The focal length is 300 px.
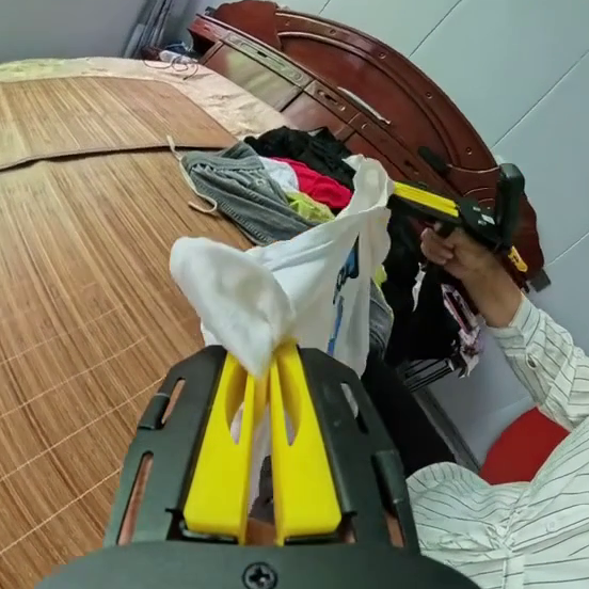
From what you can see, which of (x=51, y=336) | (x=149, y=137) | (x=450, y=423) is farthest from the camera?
(x=450, y=423)

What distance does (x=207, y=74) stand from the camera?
1.516 meters

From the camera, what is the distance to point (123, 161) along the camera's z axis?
0.701 metres

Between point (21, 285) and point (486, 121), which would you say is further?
point (486, 121)

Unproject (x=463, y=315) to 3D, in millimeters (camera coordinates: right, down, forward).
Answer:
(765, 72, 1247)

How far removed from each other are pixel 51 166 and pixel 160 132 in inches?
16.74

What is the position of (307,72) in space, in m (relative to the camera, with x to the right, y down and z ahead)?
(0.100, -1.199, 1.396)

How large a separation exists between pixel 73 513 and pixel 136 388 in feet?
0.668

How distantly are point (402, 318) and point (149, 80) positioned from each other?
1574 millimetres

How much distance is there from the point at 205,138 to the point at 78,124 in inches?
18.01

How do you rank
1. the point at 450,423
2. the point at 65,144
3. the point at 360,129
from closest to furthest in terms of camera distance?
the point at 65,144
the point at 360,129
the point at 450,423

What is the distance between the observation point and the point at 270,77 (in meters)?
1.466

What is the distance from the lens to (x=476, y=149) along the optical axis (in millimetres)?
1237

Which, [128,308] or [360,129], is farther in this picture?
[360,129]

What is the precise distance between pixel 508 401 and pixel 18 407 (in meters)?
2.182

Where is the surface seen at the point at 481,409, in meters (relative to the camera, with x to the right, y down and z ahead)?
(1.228, 0.684, 1.642)

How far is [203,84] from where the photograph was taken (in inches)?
55.86

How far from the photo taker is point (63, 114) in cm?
68.8

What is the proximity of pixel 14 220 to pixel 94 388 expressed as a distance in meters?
0.399

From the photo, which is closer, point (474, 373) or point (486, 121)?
point (486, 121)

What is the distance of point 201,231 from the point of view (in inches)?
27.63

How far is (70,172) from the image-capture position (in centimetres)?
57.5

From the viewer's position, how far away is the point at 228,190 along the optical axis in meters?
0.762
